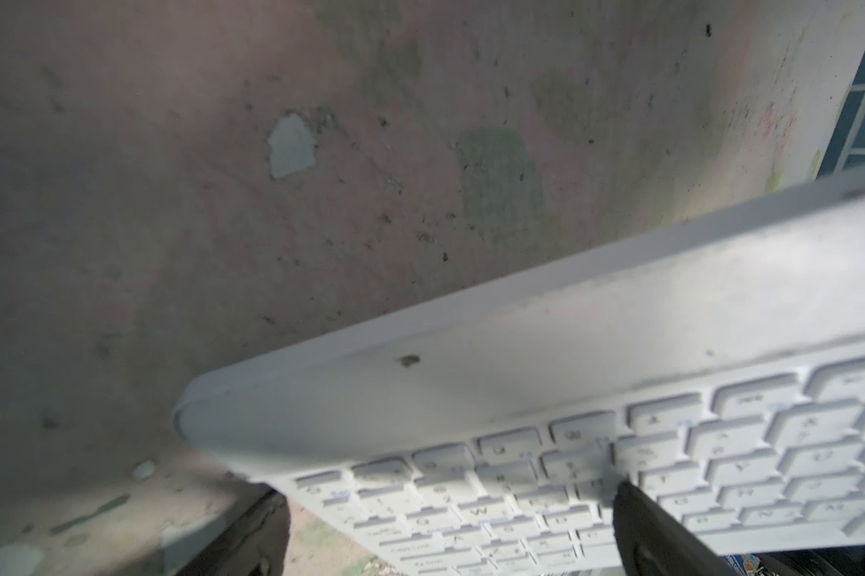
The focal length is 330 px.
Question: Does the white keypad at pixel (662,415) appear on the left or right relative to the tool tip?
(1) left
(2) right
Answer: (2) right

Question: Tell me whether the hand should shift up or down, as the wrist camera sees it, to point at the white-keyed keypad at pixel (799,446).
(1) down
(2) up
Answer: (2) up

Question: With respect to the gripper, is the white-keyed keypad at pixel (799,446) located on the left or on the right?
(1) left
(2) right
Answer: (2) right

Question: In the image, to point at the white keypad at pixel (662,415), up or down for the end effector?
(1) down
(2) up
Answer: (2) up

